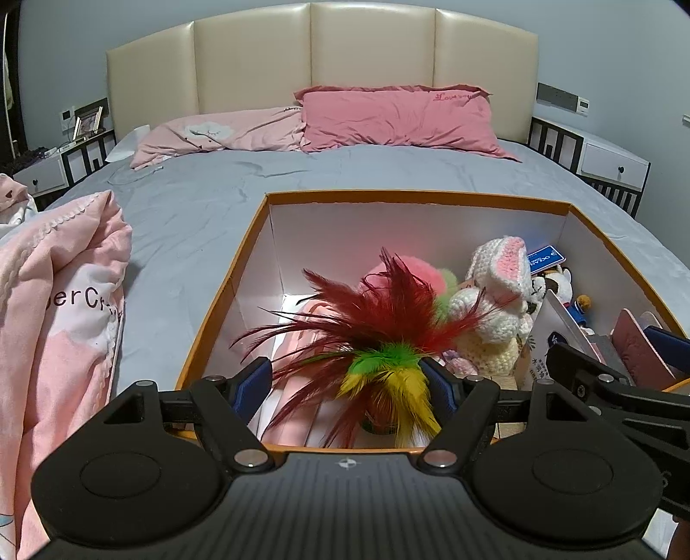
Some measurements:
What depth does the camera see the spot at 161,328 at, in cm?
29.4cm.
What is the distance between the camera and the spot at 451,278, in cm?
29.6cm, roughly.
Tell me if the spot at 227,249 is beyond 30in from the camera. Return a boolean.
False
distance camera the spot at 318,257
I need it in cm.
The depth is 29.8cm.
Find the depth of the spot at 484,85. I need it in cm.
The spot at 484,85 sits about 101.2cm away.
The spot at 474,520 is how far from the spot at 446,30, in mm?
My estimate is 1367mm.
